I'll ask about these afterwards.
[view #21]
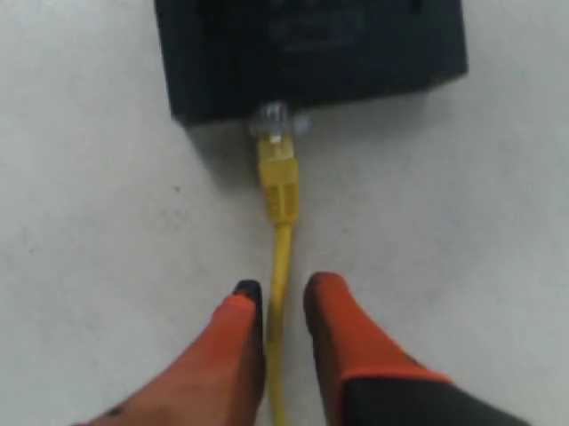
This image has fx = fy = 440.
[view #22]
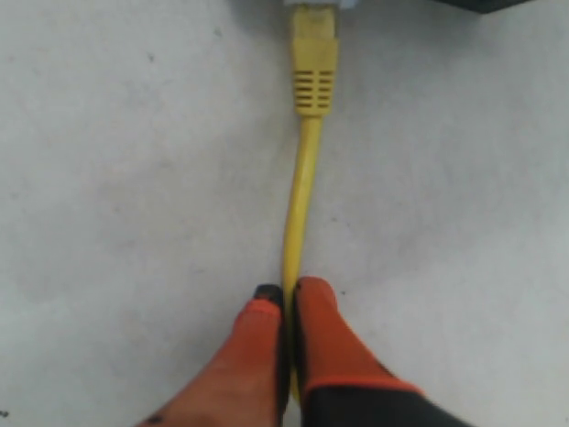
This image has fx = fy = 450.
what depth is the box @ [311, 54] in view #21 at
12.1 cm.
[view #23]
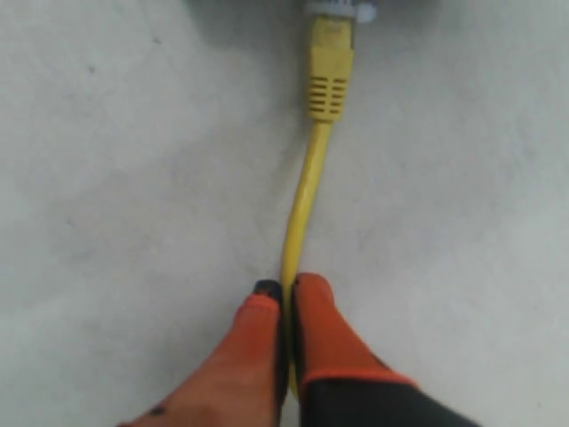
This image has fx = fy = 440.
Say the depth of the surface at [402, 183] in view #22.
14.2 cm.
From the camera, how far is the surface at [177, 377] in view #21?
7.3 cm.
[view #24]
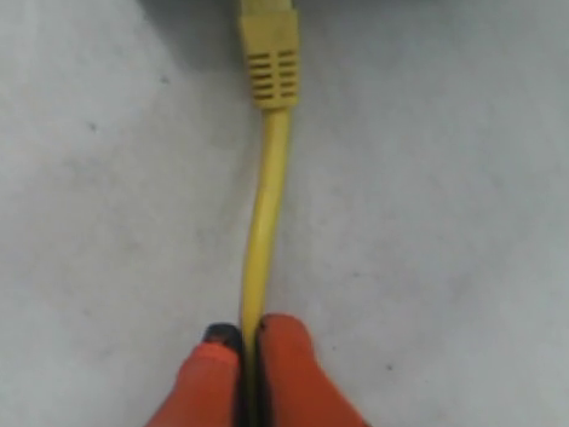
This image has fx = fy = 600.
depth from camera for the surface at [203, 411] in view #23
6.2 cm.
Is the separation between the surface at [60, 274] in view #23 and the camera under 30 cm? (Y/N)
Y.
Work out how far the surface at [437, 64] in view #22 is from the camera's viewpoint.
13.6 cm.
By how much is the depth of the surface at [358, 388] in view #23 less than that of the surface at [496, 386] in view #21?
8.8 cm.
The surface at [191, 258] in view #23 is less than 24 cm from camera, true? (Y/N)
Y.
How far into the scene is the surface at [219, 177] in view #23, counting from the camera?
13.1 cm.
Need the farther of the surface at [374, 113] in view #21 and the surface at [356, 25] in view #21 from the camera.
The surface at [374, 113] in view #21.
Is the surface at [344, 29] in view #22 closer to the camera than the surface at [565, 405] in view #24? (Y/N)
Y.
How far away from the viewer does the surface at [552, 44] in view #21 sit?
15.4 cm.
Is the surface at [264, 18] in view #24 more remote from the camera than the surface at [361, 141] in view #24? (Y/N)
N.
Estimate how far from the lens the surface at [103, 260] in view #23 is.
12.7 cm.
